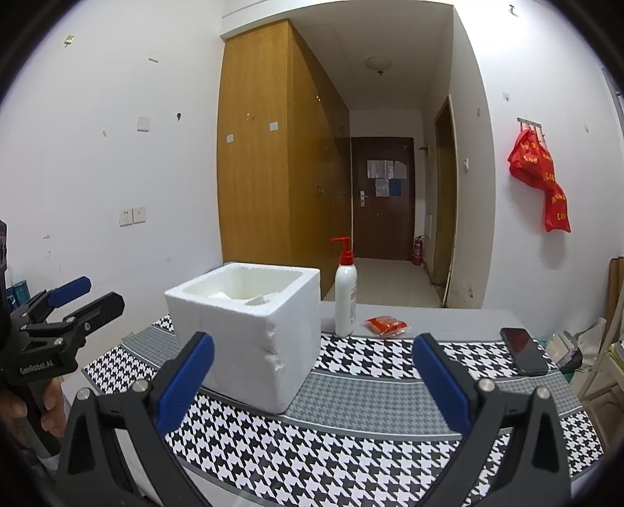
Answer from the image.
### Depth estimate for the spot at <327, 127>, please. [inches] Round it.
90 inches

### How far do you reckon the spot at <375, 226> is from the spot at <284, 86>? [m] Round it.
2.88 meters

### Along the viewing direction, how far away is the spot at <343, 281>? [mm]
445 millimeters

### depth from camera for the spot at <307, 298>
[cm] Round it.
34 centimeters

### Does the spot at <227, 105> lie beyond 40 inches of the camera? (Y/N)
Y

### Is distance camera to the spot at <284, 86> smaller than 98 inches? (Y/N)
Y

